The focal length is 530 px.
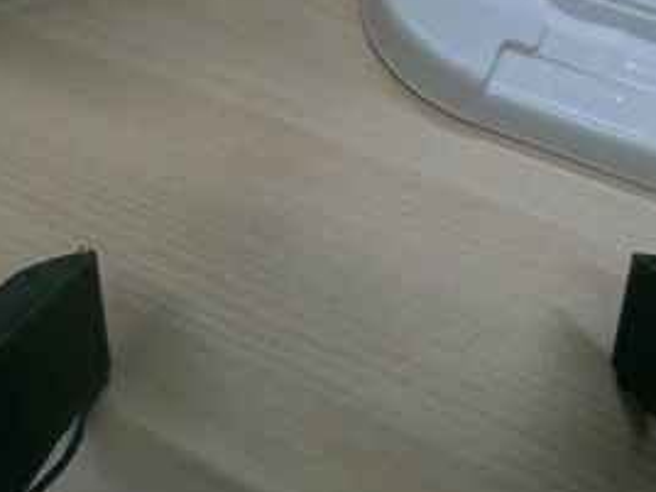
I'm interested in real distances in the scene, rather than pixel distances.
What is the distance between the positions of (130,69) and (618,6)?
0.119 m

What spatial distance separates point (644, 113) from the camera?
0.115m

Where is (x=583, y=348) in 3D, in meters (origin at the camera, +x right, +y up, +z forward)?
(0.048, -0.019, 0.102)

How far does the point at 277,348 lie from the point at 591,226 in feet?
0.231

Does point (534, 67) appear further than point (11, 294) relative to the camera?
Yes

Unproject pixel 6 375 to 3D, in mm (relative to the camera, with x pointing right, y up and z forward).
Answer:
(-36, -14, 58)

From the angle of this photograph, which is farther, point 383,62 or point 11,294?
point 383,62

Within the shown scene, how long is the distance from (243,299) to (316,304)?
14 millimetres

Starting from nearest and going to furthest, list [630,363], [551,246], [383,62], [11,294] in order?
1. [11,294]
2. [630,363]
3. [551,246]
4. [383,62]

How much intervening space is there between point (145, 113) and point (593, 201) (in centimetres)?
10.3

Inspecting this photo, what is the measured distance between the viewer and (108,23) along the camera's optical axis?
13.7 centimetres

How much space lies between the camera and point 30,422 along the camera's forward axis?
0.062 meters

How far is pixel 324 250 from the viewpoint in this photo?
0.110m

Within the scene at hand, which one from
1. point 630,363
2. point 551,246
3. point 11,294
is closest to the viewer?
point 11,294

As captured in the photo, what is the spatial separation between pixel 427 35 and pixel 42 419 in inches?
4.15

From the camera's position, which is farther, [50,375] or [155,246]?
[155,246]

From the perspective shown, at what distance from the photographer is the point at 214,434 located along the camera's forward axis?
0.094 m

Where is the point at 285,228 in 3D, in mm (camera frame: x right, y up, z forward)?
(-9, 4, 112)

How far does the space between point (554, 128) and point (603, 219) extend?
22 millimetres

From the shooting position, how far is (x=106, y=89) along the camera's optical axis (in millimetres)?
127

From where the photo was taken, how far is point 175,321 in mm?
102

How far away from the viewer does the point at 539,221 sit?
114mm

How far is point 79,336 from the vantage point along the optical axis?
7.2 cm
